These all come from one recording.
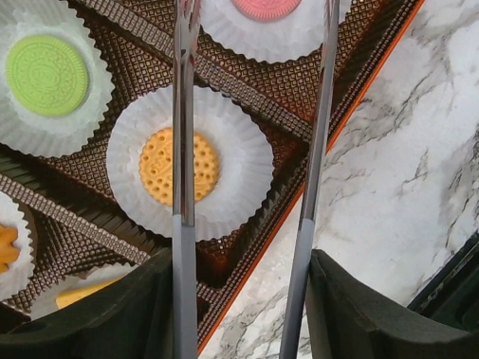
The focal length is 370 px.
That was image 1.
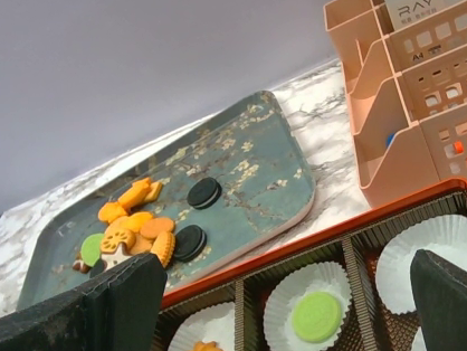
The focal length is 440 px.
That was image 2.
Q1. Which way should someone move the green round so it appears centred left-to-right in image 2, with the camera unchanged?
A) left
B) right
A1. A

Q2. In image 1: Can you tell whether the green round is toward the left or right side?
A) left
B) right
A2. A

